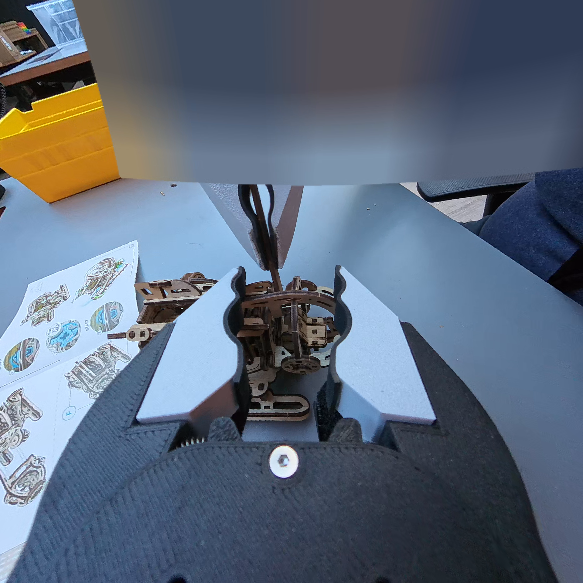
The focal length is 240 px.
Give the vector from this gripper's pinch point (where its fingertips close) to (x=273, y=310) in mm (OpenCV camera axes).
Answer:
(-9, 25, -16)

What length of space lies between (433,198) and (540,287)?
0.290 meters

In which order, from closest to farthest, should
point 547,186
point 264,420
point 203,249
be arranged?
point 264,420, point 547,186, point 203,249

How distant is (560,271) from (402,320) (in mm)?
141

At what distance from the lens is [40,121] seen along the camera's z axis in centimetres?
48.4

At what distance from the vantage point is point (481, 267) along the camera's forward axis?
21.8 centimetres

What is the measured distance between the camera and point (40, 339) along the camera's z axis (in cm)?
24.0

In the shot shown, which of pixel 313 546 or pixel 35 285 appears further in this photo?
pixel 35 285

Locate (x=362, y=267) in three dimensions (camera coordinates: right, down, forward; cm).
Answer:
(7.0, -2.3, 24.0)

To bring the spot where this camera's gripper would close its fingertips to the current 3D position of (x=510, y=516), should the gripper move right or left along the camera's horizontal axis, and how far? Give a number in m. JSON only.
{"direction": "right", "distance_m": 0.041}

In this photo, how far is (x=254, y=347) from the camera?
14.3cm

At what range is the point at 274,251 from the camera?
132mm

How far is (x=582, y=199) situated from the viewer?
0.185 m

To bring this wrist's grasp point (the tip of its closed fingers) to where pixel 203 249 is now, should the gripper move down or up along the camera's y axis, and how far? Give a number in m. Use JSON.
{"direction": "up", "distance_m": 0.036}

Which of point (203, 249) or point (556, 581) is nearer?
point (556, 581)

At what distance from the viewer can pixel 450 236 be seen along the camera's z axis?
0.801 ft

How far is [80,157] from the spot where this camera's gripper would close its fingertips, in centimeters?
47.2

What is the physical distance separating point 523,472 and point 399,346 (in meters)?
0.136

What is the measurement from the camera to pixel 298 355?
12.9 cm

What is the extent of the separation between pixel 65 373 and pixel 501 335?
0.354 m

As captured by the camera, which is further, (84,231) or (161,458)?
(84,231)

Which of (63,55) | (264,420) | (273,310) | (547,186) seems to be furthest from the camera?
(63,55)

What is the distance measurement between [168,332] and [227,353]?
25 mm

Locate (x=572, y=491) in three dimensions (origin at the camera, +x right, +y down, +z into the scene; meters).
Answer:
(0.148, 0.106, 0.129)

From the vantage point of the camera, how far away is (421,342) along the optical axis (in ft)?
0.274

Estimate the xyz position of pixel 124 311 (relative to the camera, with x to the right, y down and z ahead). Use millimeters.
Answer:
(-167, 21, 245)
